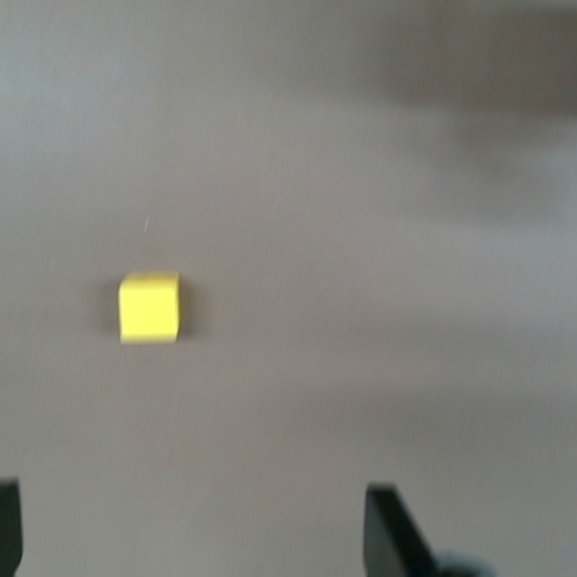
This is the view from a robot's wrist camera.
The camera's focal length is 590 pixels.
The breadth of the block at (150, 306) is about 5.3 cm.
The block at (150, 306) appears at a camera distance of 51.4 cm.
